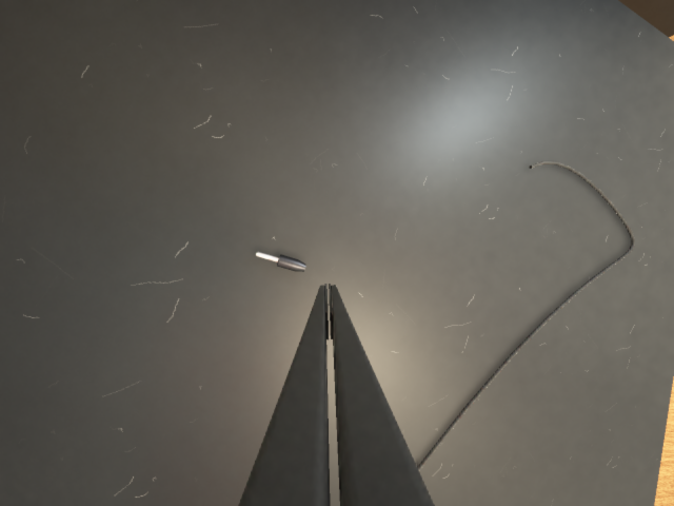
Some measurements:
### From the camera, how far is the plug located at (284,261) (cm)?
around 20.4 cm

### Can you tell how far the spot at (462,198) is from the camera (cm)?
around 26.2 cm

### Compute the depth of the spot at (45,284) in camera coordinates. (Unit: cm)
around 17.0 cm

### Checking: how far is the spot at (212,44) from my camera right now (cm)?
around 19.5 cm

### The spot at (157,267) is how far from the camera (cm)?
around 18.8 cm

